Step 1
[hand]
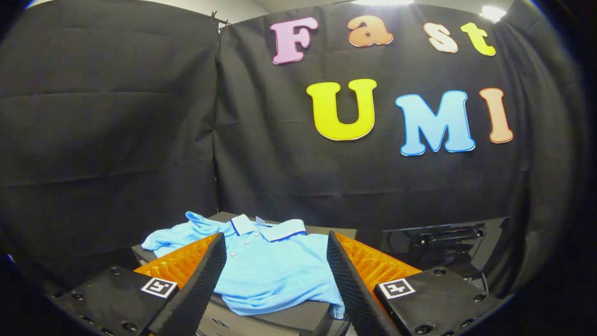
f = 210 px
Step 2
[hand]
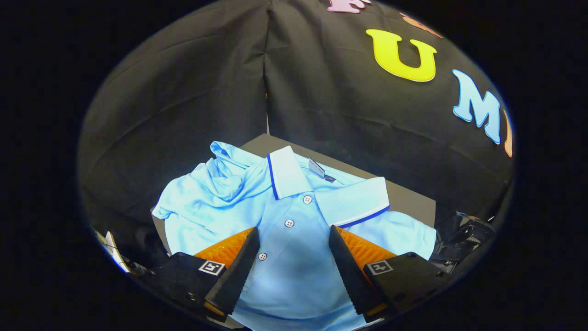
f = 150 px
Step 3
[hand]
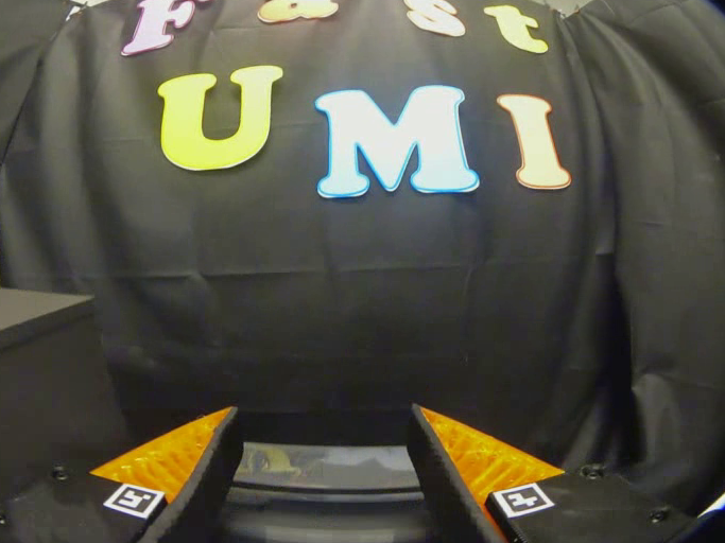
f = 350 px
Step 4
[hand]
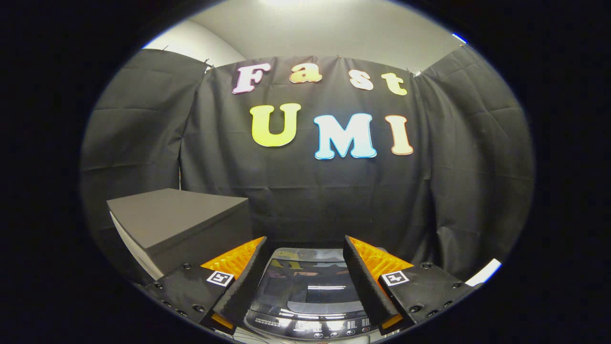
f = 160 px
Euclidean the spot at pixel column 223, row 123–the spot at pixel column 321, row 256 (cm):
97.0
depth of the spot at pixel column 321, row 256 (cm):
39.1
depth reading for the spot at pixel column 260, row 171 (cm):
88.3
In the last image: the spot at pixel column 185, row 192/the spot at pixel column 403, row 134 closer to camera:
spot at pixel column 185, row 192
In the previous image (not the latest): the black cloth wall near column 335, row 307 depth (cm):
74.2
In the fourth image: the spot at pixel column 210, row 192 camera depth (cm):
82.3
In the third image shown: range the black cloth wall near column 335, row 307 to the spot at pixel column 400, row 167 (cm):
37.6
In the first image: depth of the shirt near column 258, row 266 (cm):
27.4
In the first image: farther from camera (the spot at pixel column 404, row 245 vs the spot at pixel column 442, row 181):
spot at pixel column 442, row 181
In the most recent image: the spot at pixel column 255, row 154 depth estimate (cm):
88.2
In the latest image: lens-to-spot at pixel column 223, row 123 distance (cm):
82.3
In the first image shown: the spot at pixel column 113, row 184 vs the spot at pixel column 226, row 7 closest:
spot at pixel column 113, row 184
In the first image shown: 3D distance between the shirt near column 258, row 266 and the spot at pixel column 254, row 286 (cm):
4.9
